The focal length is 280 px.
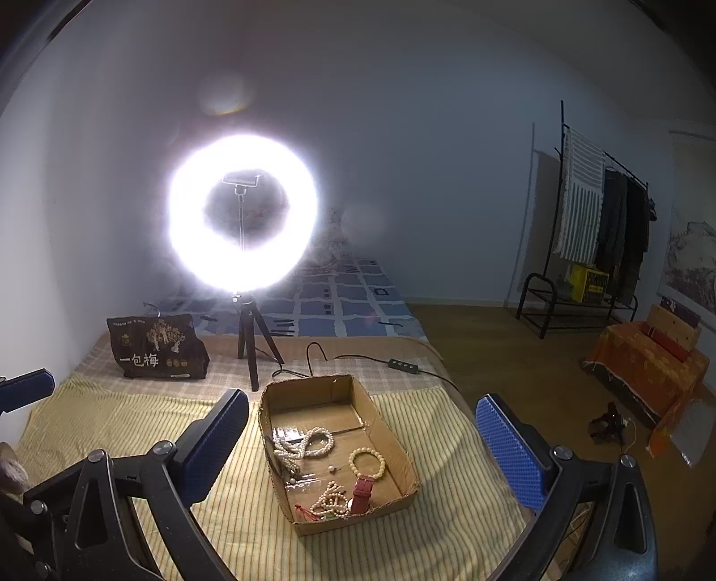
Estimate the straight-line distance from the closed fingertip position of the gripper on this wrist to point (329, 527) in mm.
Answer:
256

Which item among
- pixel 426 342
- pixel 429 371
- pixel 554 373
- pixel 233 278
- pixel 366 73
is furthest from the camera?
pixel 366 73

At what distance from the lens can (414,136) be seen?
4.977 feet

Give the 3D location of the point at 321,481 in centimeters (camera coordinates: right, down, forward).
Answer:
(-5.6, 24.5, 33.9)

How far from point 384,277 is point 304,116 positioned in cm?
115.2

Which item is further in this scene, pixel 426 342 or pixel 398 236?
pixel 398 236

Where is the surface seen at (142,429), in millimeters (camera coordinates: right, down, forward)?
(-398, 217, 351)

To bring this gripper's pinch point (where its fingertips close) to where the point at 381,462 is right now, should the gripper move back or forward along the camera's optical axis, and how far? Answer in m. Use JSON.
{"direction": "forward", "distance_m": 0.246}

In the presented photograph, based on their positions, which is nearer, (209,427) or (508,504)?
(209,427)

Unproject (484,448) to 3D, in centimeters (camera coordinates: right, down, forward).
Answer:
(22.2, 24.6, 41.1)

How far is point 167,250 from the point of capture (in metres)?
0.957

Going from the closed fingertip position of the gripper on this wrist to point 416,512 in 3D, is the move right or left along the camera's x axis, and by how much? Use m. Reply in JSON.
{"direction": "right", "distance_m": 0.077}

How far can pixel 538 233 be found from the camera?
1851 millimetres

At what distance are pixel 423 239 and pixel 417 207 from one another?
0.229 metres

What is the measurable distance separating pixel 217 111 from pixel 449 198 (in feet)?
5.344

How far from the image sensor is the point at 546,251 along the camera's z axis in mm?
1917

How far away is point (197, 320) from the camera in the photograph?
790mm

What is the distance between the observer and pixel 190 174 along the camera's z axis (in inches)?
14.15

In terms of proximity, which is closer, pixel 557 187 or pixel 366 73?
pixel 366 73

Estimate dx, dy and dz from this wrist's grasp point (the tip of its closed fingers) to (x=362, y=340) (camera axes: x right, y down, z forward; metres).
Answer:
(0.005, 0.046, 0.622)

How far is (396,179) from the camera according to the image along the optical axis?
64.34 inches

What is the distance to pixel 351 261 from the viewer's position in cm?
167.4

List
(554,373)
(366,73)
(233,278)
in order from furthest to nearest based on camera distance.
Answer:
(366,73) → (554,373) → (233,278)

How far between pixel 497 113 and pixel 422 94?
1.954ft

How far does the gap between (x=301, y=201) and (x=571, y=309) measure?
8.406 feet

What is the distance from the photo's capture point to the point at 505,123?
148.3 centimetres

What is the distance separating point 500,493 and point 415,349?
46.0cm
